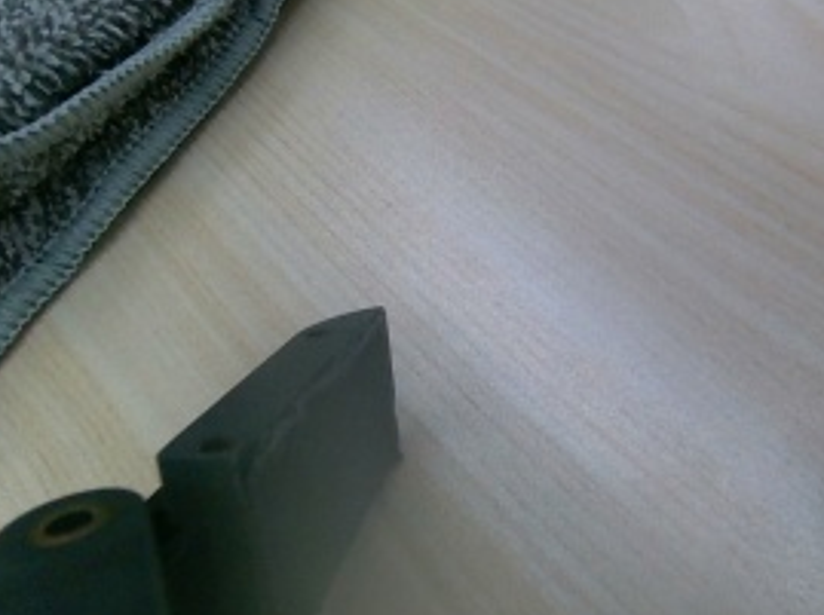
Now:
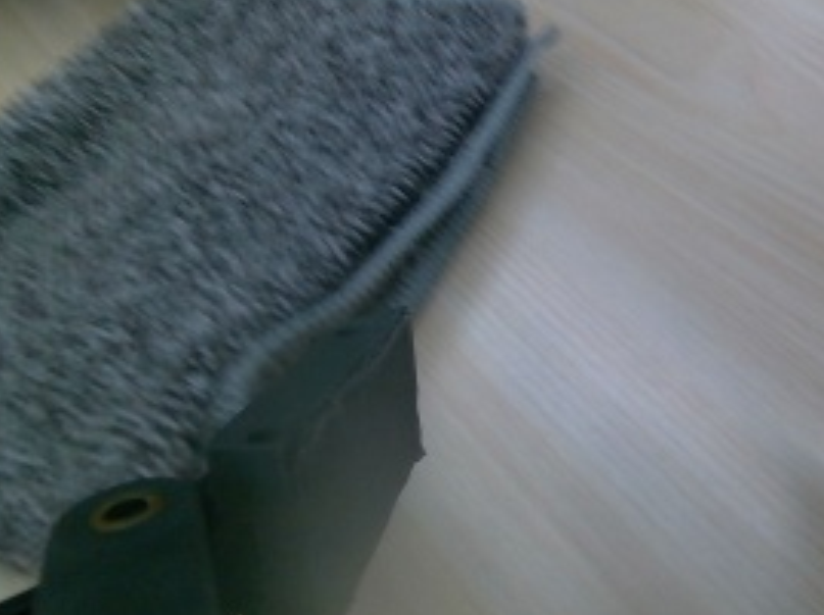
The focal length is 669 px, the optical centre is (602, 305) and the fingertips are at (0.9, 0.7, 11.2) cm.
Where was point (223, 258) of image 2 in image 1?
out of view
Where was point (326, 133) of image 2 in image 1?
out of view
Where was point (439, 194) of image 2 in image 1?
[178, 34]
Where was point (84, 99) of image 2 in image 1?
out of view
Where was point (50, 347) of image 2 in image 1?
out of view
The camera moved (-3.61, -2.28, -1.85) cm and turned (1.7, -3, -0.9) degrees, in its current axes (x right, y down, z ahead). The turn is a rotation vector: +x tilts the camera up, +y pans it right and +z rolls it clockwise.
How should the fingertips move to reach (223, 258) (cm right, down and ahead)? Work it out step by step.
In image 1: out of view, so can't triangulate
Depth ~ 13.0 cm
Right of the camera = (x - centre x) * depth / focal length = (223 - 602) * 13.0 / 669 = -7.4 cm
Down from the camera = (y - centre y) * depth / focal length = (258 - 305) * 13.0 / 669 = -0.9 cm
Offset = (right, down, depth) - fingertips = (-7.4, -0.9, 13.0) - (0.9, 0.7, 11.2) = (-8.3, -1.6, 1.8) cm
Between the fingers? no
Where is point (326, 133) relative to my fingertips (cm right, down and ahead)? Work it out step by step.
In image 1: out of view, so can't triangulate
Depth ~ 15.1 cm
Right of the camera = (x - centre x) * depth / focal length = (326 - 602) * 15.1 / 669 = -6.2 cm
Down from the camera = (y - centre y) * depth / focal length = (133 - 305) * 15.1 / 669 = -3.9 cm
Offset = (right, down, depth) - fingertips = (-6.2, -3.9, 15.1) - (0.9, 0.7, 11.2) = (-7.1, -4.6, 3.9) cm
Between the fingers? no
